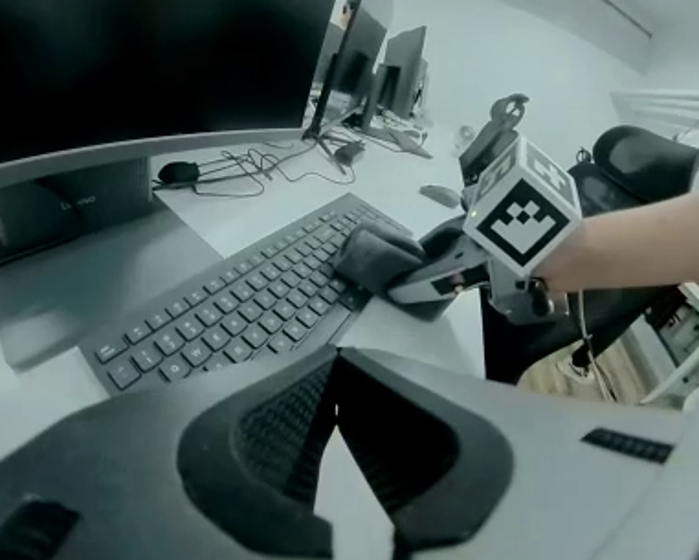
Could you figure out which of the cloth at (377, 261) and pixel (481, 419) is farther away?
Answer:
cloth at (377, 261)
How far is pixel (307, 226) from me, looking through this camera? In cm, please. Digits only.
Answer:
34.2
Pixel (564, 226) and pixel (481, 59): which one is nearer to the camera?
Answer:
pixel (564, 226)
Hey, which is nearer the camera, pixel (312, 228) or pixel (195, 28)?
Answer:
pixel (195, 28)
